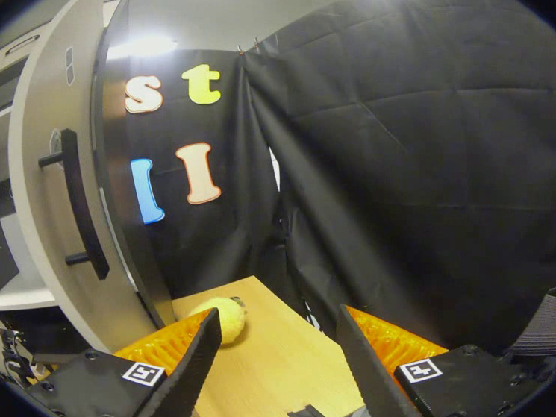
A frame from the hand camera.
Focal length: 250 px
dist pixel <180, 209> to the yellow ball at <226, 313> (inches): 23.7
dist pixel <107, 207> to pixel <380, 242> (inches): 30.4
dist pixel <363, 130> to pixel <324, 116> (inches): 6.8
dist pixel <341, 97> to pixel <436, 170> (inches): 16.5
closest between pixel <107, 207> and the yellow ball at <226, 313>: pixel <107, 207>
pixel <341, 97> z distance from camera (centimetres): 71.6
